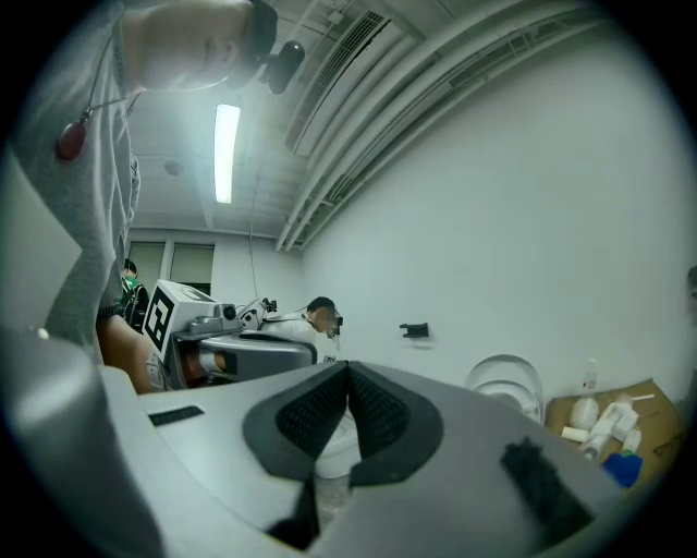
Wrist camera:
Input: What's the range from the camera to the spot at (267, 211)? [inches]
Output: 94.8 inches.
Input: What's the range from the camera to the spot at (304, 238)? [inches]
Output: 123.2 inches.
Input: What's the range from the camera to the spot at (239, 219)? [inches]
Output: 95.6 inches.
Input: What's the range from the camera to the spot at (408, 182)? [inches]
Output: 46.3 inches.
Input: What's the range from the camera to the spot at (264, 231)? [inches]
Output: 111.0 inches.
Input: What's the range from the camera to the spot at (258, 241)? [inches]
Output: 114.8 inches.
